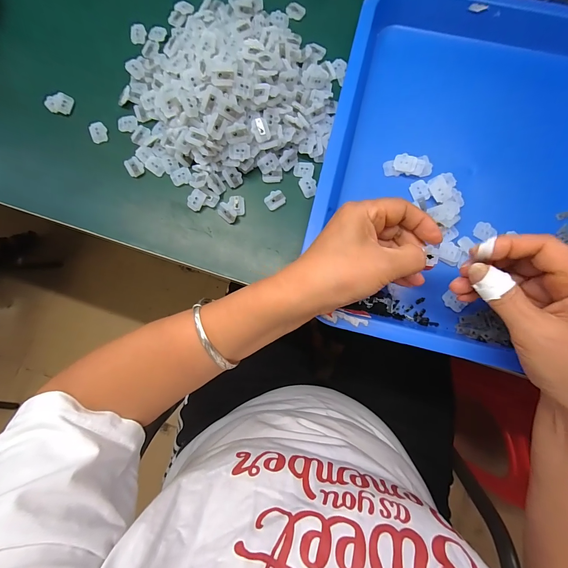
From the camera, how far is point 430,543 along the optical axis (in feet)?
0.74

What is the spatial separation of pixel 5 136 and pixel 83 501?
40.1 centimetres

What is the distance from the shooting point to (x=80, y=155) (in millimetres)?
347

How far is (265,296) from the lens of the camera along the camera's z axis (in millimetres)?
222

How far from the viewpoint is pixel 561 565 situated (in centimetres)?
23.4

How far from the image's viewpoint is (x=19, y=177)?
1.130 ft

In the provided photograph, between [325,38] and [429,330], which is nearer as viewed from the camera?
[429,330]

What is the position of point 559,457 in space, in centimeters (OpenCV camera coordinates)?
(20.7, 13.0, 22.5)

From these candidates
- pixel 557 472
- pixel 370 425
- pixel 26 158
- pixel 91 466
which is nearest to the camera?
pixel 91 466

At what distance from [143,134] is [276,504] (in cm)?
38.3

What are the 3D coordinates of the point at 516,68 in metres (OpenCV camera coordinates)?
(0.268, -0.248, 0.345)

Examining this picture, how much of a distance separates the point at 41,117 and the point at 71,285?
0.99 m

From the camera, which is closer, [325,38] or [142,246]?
[142,246]

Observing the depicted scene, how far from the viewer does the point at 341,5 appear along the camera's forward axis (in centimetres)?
36.7

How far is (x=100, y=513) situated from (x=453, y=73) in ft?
1.74

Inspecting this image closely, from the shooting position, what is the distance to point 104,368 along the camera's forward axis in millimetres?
232

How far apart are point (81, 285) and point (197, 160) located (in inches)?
43.94

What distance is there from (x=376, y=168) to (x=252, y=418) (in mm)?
331

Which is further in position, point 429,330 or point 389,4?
point 389,4

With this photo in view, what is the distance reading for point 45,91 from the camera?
1.130ft

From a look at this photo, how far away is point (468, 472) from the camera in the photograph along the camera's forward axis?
0.50 metres

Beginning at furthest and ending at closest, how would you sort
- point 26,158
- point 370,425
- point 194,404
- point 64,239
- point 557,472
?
point 64,239
point 194,404
point 370,425
point 26,158
point 557,472

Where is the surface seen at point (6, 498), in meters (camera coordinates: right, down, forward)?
(-0.153, 0.119, 0.166)
